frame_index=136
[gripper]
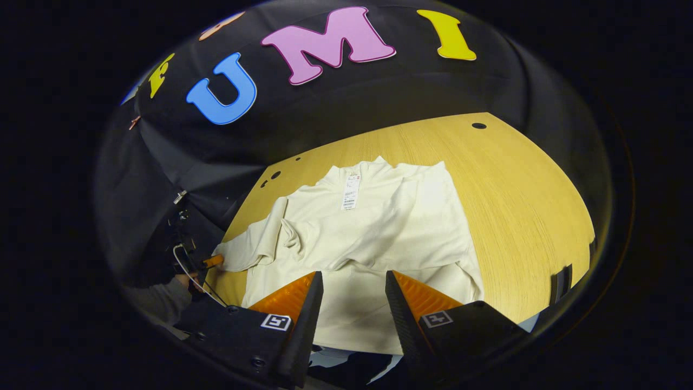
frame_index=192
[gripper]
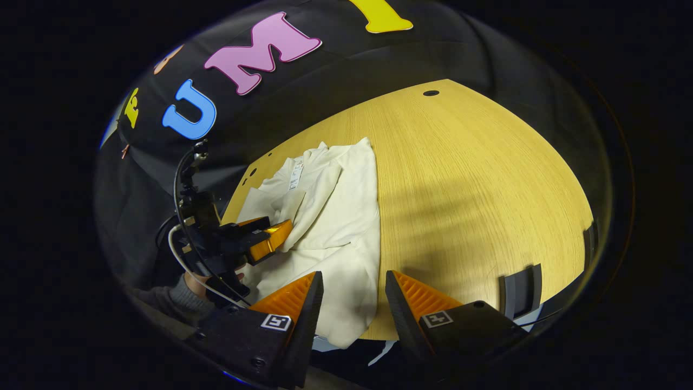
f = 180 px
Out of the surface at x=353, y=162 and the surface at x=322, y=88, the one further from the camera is the surface at x=322, y=88.
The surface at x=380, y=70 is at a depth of 44.8 centimeters.
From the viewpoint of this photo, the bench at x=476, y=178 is 21.1 centimeters away.
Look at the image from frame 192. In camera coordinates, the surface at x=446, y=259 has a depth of 17.7 centimeters.
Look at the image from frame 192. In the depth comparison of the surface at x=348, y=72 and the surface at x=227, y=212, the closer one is the surface at x=348, y=72.
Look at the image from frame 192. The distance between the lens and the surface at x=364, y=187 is 30.7 centimeters.
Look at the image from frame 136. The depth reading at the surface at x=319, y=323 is 20.9 centimeters.
